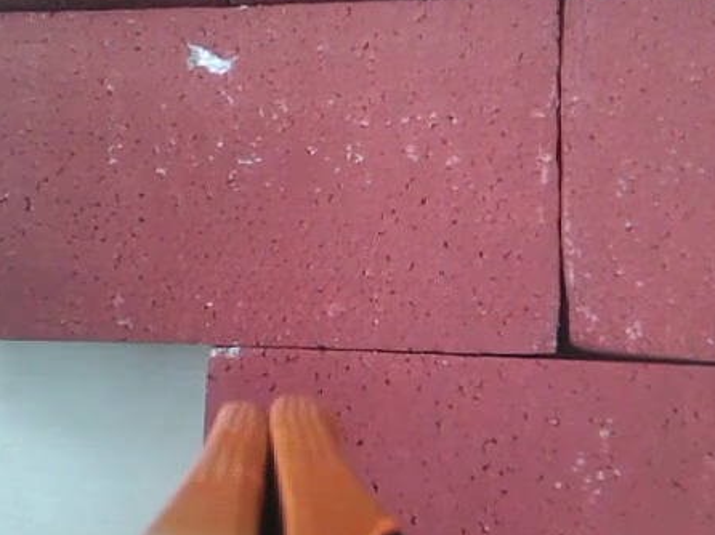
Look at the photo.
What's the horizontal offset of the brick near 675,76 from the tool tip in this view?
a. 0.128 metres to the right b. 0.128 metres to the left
a.
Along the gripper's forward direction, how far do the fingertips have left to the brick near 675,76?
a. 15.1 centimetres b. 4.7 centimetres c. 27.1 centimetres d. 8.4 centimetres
a.
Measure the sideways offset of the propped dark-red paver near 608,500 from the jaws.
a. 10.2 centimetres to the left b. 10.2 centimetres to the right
b.
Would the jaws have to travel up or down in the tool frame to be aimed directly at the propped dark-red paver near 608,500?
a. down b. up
a.
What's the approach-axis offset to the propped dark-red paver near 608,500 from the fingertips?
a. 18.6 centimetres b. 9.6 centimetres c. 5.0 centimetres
b.
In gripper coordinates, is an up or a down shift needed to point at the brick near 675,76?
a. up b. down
a.
